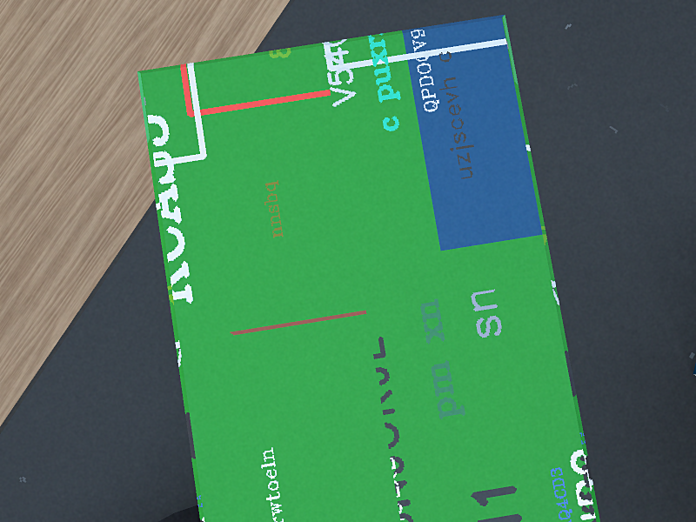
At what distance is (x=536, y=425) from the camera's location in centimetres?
15.2

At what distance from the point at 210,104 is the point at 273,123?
0.011 metres

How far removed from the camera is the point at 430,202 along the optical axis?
156 millimetres

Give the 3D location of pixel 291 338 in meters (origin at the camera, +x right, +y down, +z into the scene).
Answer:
(-0.009, 0.013, 0.154)

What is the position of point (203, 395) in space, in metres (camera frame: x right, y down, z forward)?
(-0.023, 0.022, 0.153)

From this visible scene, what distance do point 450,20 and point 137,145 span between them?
0.894m

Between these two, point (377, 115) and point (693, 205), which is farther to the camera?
point (693, 205)

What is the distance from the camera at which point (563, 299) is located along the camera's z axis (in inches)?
12.40

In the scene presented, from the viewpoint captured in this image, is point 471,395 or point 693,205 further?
point 693,205

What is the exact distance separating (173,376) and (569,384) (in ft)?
0.605

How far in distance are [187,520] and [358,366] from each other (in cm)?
14.0

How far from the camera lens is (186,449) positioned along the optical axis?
1.013 ft

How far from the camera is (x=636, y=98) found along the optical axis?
1.060 ft

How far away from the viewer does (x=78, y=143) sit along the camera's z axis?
1169mm

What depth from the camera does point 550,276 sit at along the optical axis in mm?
155

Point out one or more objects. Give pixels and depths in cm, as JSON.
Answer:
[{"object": "box", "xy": [364, 284], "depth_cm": 15.5}]

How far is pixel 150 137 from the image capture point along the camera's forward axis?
0.517 feet
